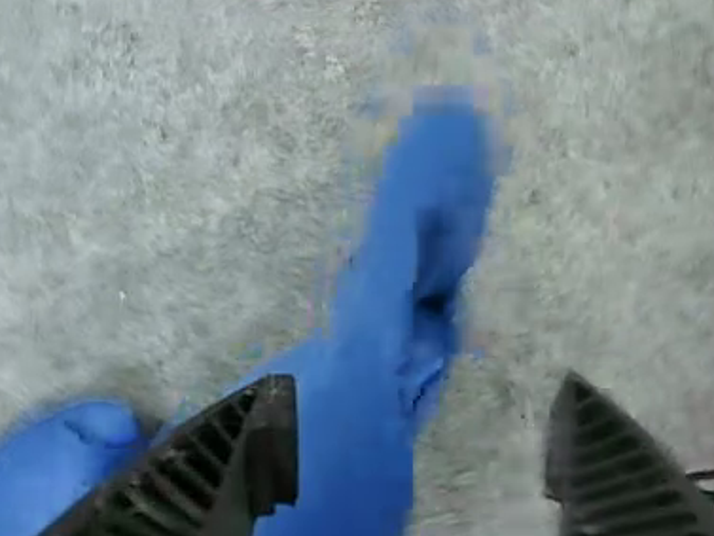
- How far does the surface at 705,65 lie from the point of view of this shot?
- 40.6 centimetres.
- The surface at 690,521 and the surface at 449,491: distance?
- 24.8 centimetres.
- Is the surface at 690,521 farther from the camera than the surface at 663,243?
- No.
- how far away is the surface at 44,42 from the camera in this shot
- 35.1 centimetres.
